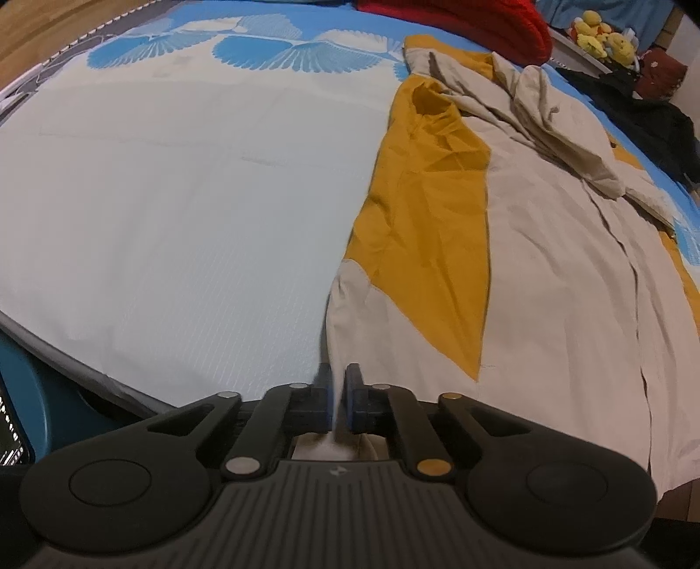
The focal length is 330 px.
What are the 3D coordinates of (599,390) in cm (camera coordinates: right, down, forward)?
(21.1, 7.9, 19.4)

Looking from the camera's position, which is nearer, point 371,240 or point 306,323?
point 306,323

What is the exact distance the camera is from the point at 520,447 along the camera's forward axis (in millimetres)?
60

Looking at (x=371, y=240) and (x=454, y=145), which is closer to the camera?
(x=371, y=240)

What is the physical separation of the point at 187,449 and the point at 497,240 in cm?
25.8

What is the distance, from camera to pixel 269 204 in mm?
236

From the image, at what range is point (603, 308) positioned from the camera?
23.4 cm

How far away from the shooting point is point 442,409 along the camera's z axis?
9.1cm

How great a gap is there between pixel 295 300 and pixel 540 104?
0.449 meters

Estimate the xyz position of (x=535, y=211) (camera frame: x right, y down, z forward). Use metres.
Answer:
(0.194, -0.081, 0.275)

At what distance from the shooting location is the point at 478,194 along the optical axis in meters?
0.265

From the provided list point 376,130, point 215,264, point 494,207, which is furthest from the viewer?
point 376,130

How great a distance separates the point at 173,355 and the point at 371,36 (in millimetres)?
661

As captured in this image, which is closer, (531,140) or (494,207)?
(494,207)

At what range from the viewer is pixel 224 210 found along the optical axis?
22.6cm

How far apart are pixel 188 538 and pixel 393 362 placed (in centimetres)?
14.9

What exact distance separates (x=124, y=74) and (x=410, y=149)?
44.5 cm

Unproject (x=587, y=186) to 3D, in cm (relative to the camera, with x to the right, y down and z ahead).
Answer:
(34.3, -14.7, 33.8)

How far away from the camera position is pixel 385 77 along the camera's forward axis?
1.306ft

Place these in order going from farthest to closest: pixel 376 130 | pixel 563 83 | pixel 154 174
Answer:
pixel 563 83 > pixel 376 130 > pixel 154 174

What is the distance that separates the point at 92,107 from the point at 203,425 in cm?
45.0

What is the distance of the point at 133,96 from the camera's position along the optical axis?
0.975 ft

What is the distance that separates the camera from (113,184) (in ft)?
0.734
